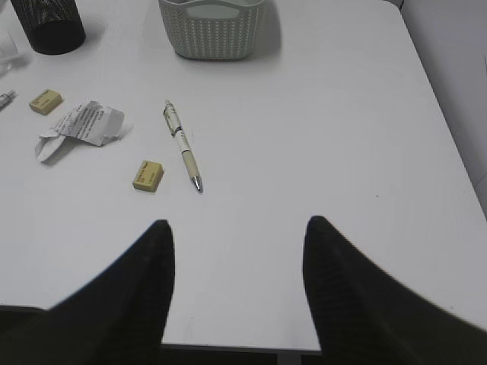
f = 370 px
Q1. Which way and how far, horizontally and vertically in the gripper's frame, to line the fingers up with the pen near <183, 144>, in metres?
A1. left by 0.062, down by 0.080

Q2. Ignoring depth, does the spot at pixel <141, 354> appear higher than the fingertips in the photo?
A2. no

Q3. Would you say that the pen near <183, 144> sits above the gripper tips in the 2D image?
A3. yes

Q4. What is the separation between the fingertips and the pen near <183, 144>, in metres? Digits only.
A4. 0.325

